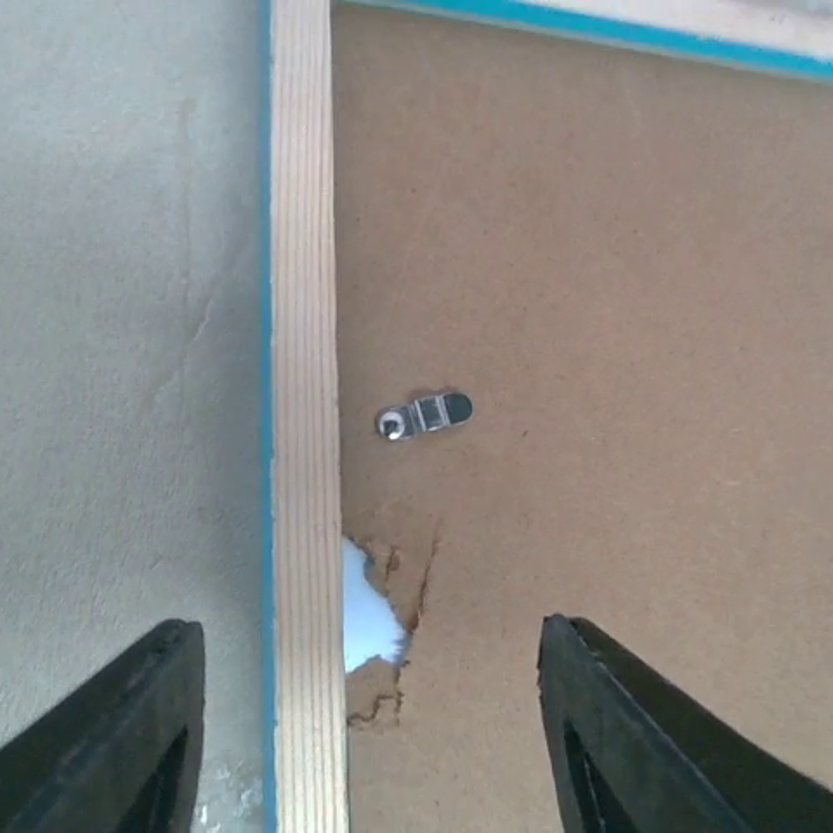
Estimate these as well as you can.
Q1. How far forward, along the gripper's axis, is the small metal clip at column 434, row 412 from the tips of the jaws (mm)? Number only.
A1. 81

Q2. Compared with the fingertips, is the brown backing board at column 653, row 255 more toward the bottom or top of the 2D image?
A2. top

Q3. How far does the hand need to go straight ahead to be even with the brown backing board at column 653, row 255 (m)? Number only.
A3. 0.128

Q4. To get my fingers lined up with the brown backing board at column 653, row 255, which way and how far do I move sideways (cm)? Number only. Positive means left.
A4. -8.2

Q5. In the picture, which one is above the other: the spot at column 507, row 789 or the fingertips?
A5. the fingertips

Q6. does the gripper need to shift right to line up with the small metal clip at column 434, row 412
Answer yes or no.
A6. yes

